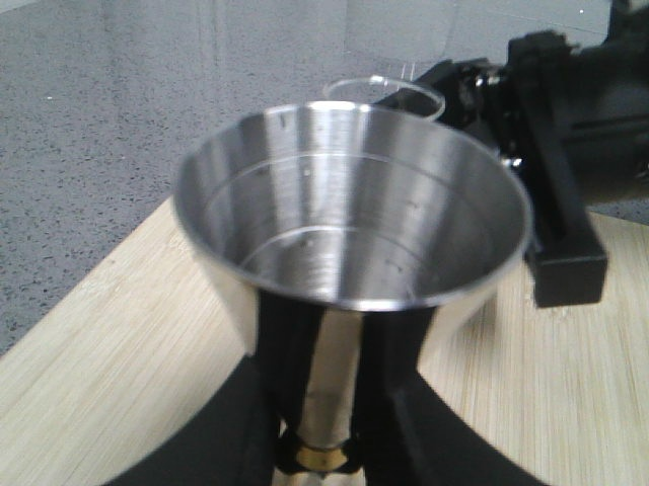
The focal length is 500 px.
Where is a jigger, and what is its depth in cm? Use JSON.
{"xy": [352, 228], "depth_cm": 10.5}
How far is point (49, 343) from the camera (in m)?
0.181
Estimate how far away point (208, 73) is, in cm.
42.7
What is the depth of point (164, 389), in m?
0.172
